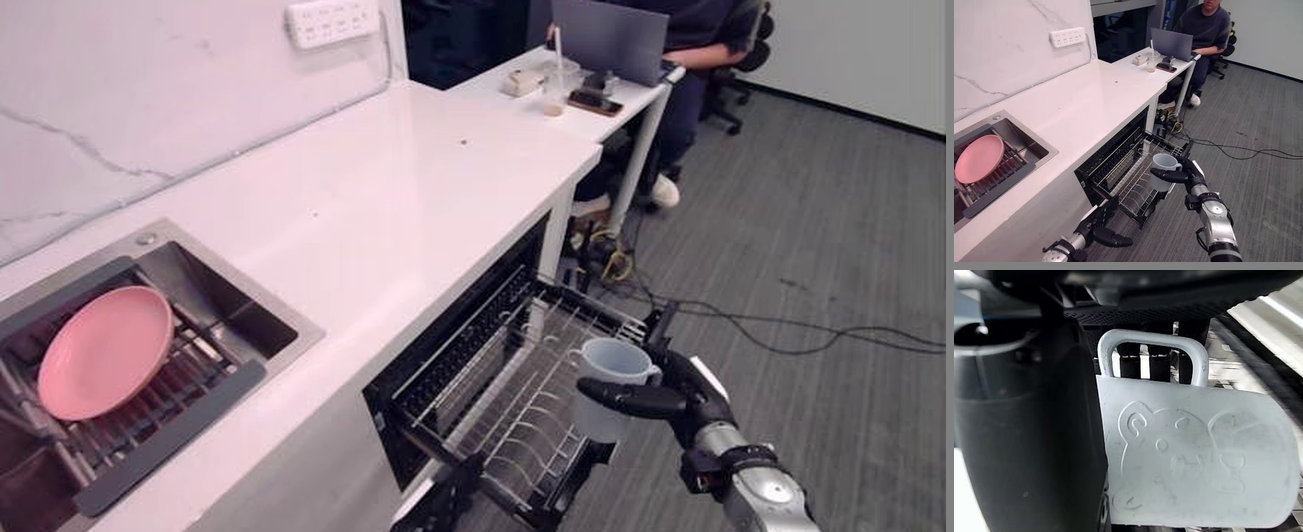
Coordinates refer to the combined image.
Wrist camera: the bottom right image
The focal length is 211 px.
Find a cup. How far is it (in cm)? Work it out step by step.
Location: (1196, 459)
Edges: (1198, 526), (1199, 342)
Size in pixels = √((1199 - 1198)² + (526 - 342)²) = 184 px
Physical size ≈ 8.4 cm
Depth = focal length · physical size / size in pixels = 211 · 8.4 / 184 = 9.6 cm
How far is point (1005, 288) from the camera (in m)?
0.046
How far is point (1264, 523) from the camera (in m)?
0.092
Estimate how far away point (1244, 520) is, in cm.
9.1
